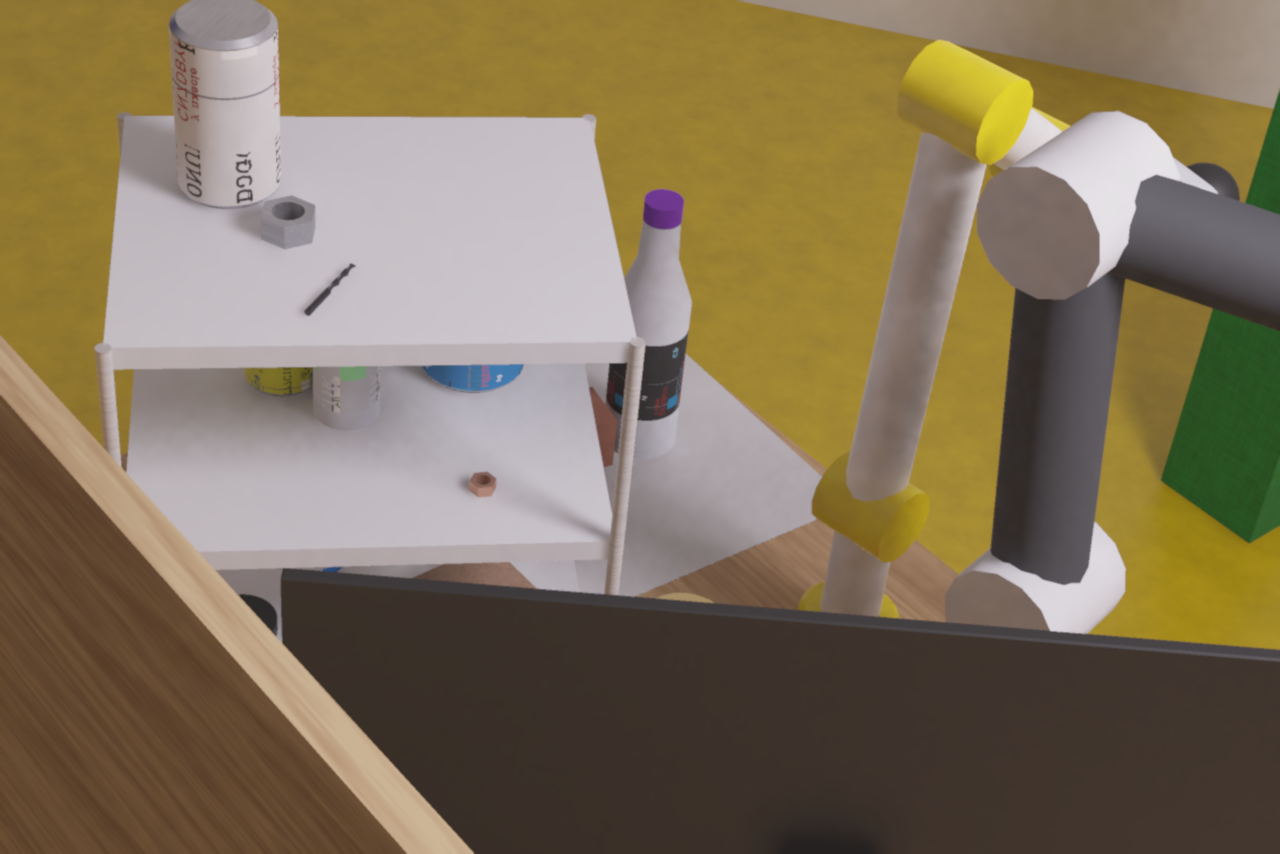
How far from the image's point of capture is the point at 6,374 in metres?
1.008

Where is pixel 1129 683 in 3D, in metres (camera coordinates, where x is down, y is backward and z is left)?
(0.120, -1.033, -0.229)

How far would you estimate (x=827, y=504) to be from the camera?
1.550m

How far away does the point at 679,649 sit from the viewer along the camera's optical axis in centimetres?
102.8

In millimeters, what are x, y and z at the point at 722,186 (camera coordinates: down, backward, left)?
(-381, -3492, -131)

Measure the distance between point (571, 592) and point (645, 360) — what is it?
727mm

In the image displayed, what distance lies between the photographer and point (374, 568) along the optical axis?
5.389ft

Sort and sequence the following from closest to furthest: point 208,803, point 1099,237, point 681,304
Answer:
point 208,803 < point 1099,237 < point 681,304

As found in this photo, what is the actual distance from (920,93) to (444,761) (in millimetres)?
532

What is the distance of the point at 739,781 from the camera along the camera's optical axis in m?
1.083

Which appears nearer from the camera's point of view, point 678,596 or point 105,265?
point 678,596

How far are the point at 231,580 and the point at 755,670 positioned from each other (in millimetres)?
684

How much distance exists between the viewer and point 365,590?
1010 mm

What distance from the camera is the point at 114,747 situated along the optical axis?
1047 mm

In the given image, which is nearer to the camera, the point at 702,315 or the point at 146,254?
the point at 146,254

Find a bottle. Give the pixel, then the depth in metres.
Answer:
(657, 325), 1.709 metres

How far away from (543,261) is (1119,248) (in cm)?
36.5

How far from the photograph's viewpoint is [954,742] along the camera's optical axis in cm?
106.1
